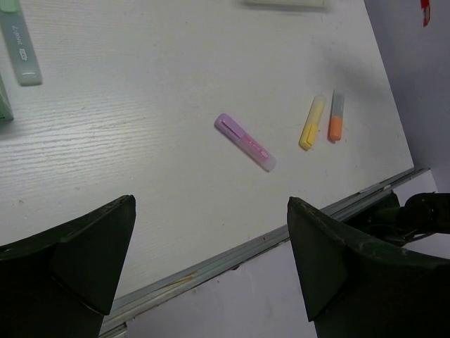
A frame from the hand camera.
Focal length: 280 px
Operator: To put the yellow highlighter seen at (x=311, y=127) at the image centre by sliding the object itself, should it move right or left?
(1) left
(2) right
Robot: 1
Operator: To move the orange highlighter seen at (x=335, y=133) toward the middle of the image, do I slide it left or right?
(1) right
(2) left
Robot: 2
Operator: If this photo were turned upside down, would the orange highlighter seen at (x=335, y=133) show up to the left or right of the purple highlighter seen at (x=223, y=123)?
(1) left
(2) right
Robot: 1
Operator: Horizontally in the camera view, the space between the purple highlighter seen at (x=223, y=123) and the yellow highlighter seen at (x=311, y=127) lies on which side of the yellow highlighter seen at (x=311, y=127), left or right?
(1) right
(2) left
Robot: 2
